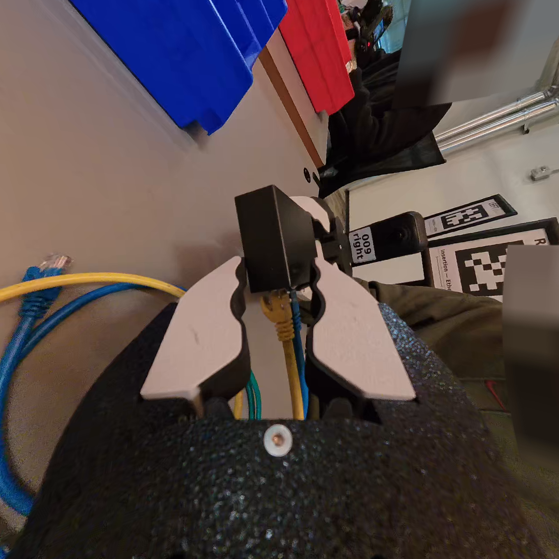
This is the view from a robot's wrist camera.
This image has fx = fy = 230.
the spot at pixel (421, 137) depth value	0.91 m
the spot at pixel (273, 180) range from camera	0.41 m
line length the spot at pixel (215, 78) to the spot at pixel (425, 183)	3.85 m
the spot at pixel (215, 78) range from camera	0.20 m
viewer distance to the spot at pixel (42, 393)	0.14 m
